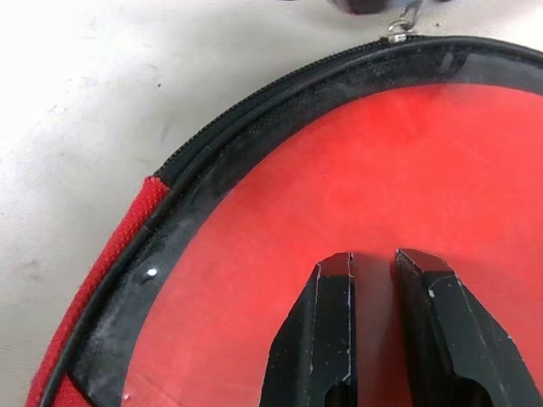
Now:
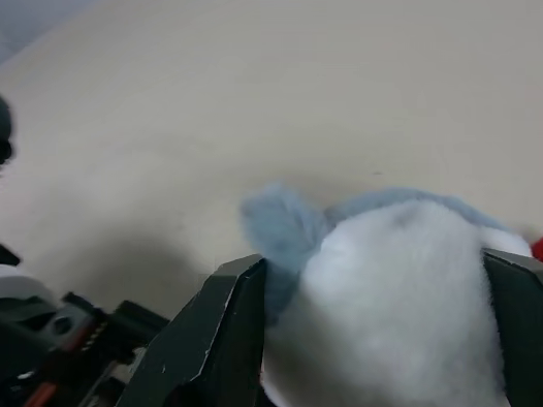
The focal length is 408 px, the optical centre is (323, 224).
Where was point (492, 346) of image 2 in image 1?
moved
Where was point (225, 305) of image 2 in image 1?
on the gripper
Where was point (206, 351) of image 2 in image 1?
on the gripper
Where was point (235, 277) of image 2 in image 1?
on the gripper
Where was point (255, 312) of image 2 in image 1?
on the gripper
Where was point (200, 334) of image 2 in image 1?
on the gripper
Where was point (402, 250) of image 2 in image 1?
out of view
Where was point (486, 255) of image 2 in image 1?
on the gripper
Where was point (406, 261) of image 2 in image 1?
out of view
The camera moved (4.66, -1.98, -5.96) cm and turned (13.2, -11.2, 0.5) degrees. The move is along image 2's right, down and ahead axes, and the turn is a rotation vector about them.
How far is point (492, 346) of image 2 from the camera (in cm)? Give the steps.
Same point in image 1: it moved, so can't triangulate
Depth by eye ≈ 8.5 cm
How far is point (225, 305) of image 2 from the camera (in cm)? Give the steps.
Same point in image 1: it moves with the camera, so can't triangulate
Depth by eye ≈ 7.1 cm
